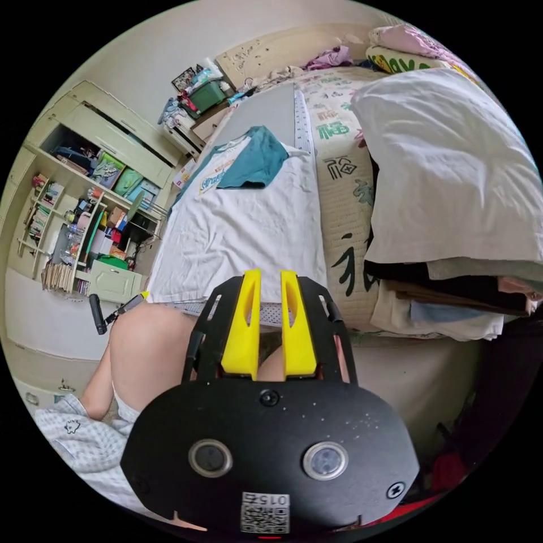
**depth of the spot at [306, 363]
No need to be exact. Reply in plain English.**
Looks like 61 millimetres.

**From the spot at [150, 261], how far is the spot at [162, 262]? No need to be exact. Reply in plain English.**
~1813 millimetres

**So how far away from us is the spot at [354, 162] in this picture? No need to be exact. Reply in plain English.**
The spot at [354, 162] sits about 305 millimetres away.

